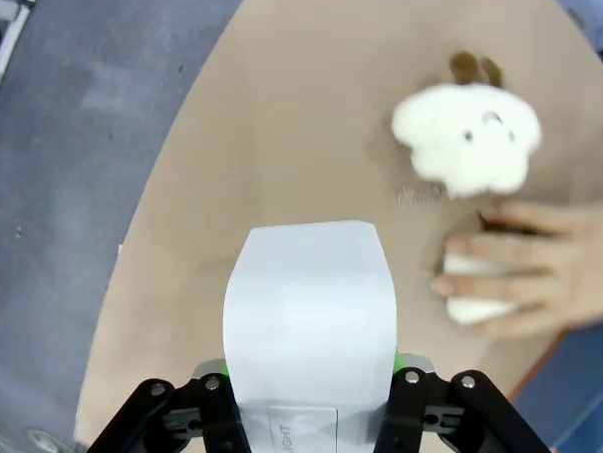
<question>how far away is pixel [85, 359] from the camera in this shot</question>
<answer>122.3 cm.</answer>
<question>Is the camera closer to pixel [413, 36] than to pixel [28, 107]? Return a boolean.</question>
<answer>True</answer>
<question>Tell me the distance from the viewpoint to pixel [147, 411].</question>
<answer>8.6 cm.</answer>
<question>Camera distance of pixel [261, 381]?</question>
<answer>9.3 cm.</answer>
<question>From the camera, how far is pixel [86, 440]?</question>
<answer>29.9 cm.</answer>
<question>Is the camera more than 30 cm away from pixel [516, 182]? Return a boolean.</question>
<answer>False</answer>
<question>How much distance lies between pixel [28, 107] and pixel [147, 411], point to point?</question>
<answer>126.0 cm.</answer>
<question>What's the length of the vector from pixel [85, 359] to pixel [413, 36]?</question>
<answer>154.7 cm.</answer>
